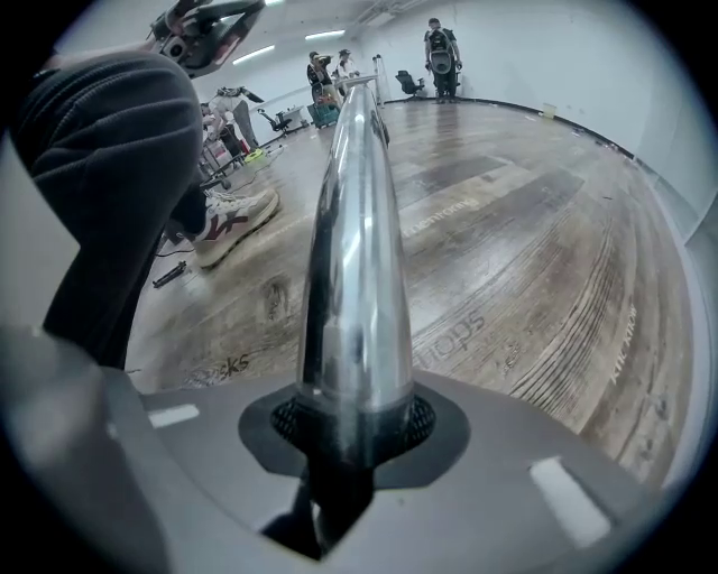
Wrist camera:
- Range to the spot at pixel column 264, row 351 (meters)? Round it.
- 0.20 m
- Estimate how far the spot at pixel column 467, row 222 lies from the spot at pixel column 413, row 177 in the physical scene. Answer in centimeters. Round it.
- 20 cm
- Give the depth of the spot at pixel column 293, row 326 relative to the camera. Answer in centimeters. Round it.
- 21 cm
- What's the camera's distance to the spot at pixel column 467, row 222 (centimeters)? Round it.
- 24 cm
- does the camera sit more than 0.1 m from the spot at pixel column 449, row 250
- Yes
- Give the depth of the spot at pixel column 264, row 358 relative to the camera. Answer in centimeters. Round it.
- 20 cm
